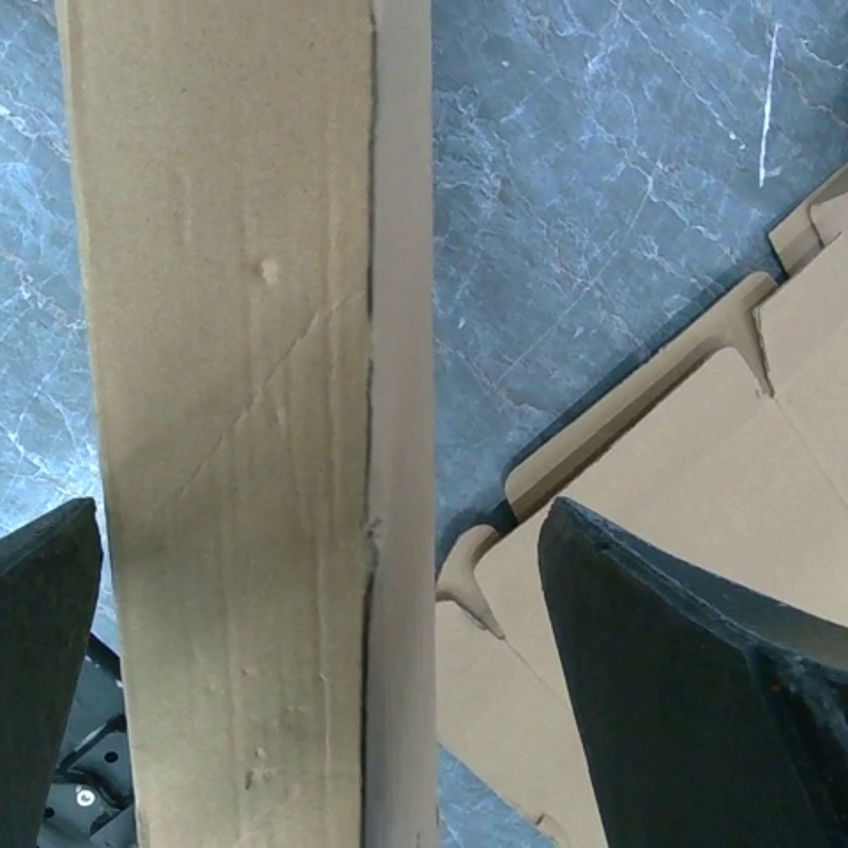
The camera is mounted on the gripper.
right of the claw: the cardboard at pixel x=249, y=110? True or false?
false
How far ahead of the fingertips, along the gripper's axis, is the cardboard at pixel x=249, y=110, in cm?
4.9 cm
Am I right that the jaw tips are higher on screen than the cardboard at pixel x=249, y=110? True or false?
false
